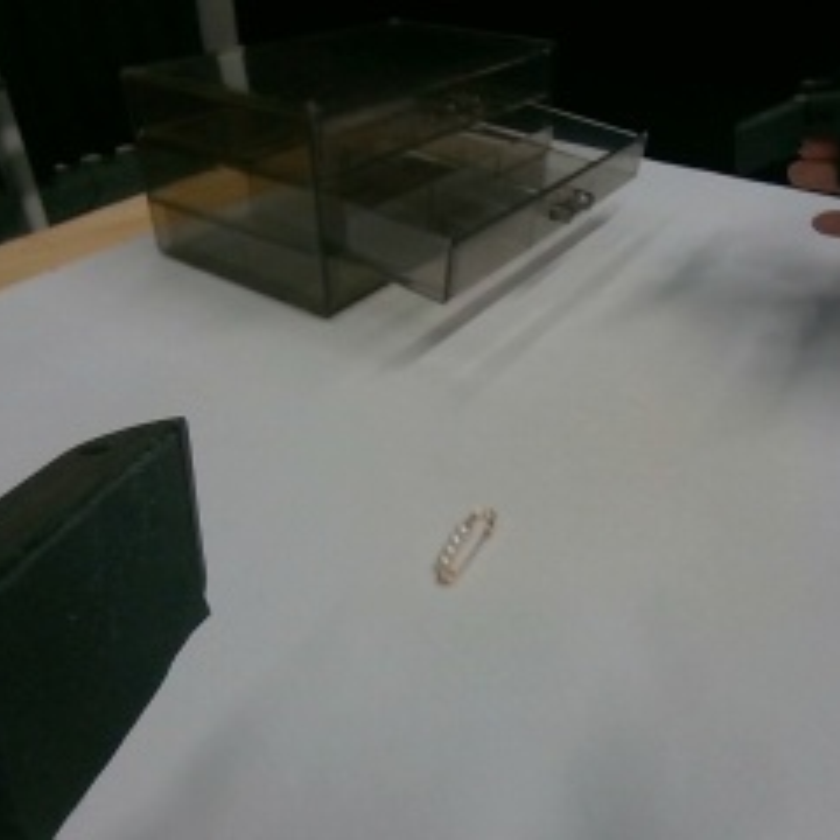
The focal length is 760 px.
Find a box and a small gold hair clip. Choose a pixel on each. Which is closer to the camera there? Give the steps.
Box: pixel (362, 159), depth ≈ 37.5 cm
Small gold hair clip: pixel (470, 533), depth ≈ 28.1 cm
Compare the depths: 28.1 < 37.5
Closer to the camera: small gold hair clip
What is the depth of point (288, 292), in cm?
40.5
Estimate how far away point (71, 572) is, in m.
0.067
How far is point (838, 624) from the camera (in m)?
0.256
